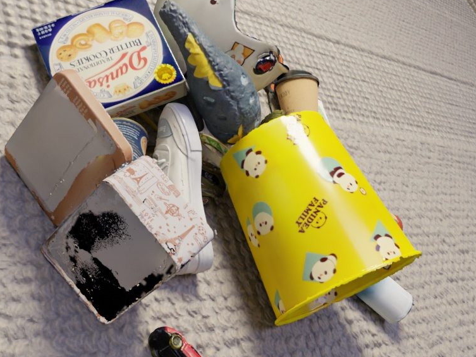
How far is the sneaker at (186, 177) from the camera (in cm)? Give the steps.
Edge pixels: (173, 102), (191, 274)
True size across the line of sight ≈ 24.1 cm
Size in the image = √((191 − 173)² + (274 − 102)²) = 173 px
Focal length ≈ 580 px
Distance = focal length × true size / size in the image = 580 × 24.1 / 173 = 80.8 cm
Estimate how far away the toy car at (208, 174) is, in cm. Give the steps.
Edge pixels: (149, 144), (216, 204)
True size across the line of sight ≈ 13.9 cm
Size in the image = √((216 − 149)² + (204 − 144)²) = 90 px
Distance = focal length × true size / size in the image = 580 × 13.9 / 90 = 89.6 cm
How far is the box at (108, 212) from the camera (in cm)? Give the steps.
Edge pixels: (29, 108), (173, 277)
True size across the line of sight ≈ 26.0 cm
Size in the image = √((173 − 29)² + (277 − 108)²) = 222 px
Distance = focal length × true size / size in the image = 580 × 26.0 / 222 = 67.9 cm
